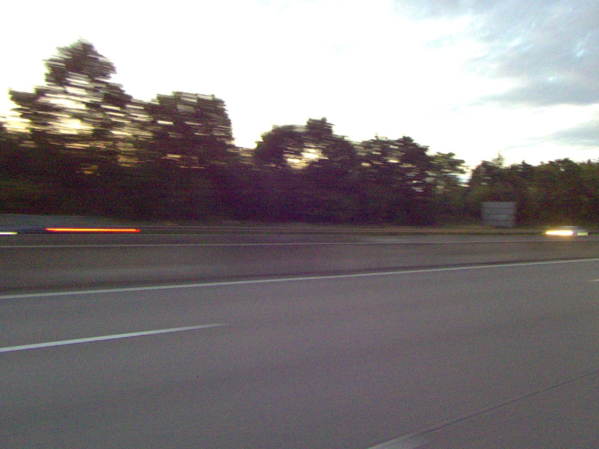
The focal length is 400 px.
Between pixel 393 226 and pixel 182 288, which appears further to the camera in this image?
pixel 393 226

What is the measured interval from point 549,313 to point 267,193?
3288cm

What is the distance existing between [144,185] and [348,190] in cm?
2272

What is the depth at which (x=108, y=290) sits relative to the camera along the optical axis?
813cm

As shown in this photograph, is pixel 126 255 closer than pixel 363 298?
No

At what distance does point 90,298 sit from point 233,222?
32014 mm

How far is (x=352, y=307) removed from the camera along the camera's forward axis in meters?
6.98

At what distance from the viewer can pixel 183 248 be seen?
964 centimetres

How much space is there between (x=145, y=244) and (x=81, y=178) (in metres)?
27.8

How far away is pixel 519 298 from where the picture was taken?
27.2 ft

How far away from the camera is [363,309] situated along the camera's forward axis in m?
6.89

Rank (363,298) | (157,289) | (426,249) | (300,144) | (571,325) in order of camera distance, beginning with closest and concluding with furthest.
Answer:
(571,325) < (363,298) < (157,289) < (426,249) < (300,144)

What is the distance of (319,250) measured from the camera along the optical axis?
38.5 feet

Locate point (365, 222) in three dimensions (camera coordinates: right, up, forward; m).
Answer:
(7.80, 0.25, 46.93)

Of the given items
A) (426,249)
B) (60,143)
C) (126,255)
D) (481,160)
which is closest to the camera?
(126,255)

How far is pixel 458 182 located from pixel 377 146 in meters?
11.4

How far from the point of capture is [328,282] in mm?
9800

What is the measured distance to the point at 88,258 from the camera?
8.59 meters

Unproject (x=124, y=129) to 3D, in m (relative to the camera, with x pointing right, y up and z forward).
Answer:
(-14.07, 7.36, 32.38)

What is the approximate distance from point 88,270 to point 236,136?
97.1 feet

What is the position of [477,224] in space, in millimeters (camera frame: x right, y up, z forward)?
(23772, -53, 53167)

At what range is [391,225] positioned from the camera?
4350 cm

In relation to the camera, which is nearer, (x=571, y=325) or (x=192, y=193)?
(x=571, y=325)
